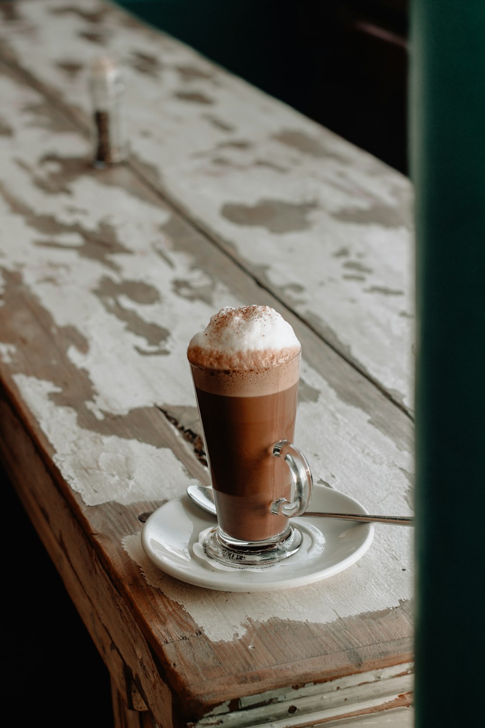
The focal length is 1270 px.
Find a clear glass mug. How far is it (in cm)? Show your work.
Position in the image: (253, 461)
Endpoints: (247, 372), (262, 564)
Apparent size = √((262 - 247)² + (564 - 372)²) = 193 px
True size ≈ 12.2 cm
Distance = focal length × true size / apparent size = 1270 × 12.2 / 193 = 80.3 cm
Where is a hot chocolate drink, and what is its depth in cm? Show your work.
Position in the image: (248, 415)
Endpoints: (243, 308), (250, 539)
Apparent size = √((250 - 243)² + (539 - 308)²) = 231 px
True size ≈ 14.5 cm
Distance = focal length × true size / apparent size = 1270 × 14.5 / 231 = 79.7 cm
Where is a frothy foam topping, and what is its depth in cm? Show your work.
Position in the image: (243, 340)
Endpoints: (188, 346), (294, 334)
Apparent size = √((294 - 188)² + (346 - 334)²) = 107 px
True size ≈ 6.6 cm
Distance = focal length × true size / apparent size = 1270 × 6.6 / 107 = 78.3 cm
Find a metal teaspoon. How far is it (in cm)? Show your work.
Position in the image: (365, 518)
Endpoints: (187, 492), (413, 522)
Apparent size = √((413 - 187)² + (522 - 492)²) = 228 px
True size ≈ 15.4 cm
Distance = focal length × true size / apparent size = 1270 × 15.4 / 228 = 85.8 cm
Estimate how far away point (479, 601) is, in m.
0.53
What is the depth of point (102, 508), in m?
0.88
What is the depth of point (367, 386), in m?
1.06
